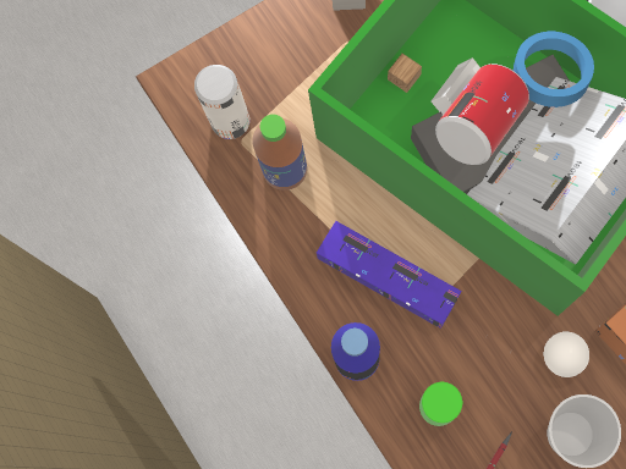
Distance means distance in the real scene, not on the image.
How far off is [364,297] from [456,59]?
35.7 centimetres

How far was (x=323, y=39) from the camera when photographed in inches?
53.61

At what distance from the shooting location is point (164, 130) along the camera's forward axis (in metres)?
2.208

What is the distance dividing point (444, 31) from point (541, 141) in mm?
243

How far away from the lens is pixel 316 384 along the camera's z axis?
6.721 ft

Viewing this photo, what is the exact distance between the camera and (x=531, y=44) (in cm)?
119.8

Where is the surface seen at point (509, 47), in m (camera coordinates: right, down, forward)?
(0.272, -0.261, 1.339)

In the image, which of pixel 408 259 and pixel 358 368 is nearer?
pixel 358 368

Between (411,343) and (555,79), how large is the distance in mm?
390

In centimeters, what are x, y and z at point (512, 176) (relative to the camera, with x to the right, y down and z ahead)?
(25.0, -7.3, 120.7)

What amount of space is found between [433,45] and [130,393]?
2.824 feet

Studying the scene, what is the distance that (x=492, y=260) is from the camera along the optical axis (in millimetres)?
1238

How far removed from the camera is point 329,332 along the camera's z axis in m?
1.261

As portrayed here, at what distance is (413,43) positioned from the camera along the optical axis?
134.8 cm

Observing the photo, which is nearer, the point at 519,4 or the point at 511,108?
the point at 511,108

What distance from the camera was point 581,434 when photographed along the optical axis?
1.205m
